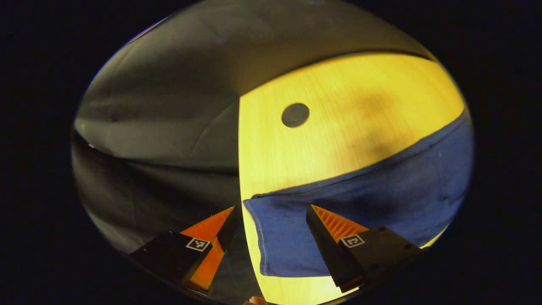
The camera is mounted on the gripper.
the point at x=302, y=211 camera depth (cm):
15.7
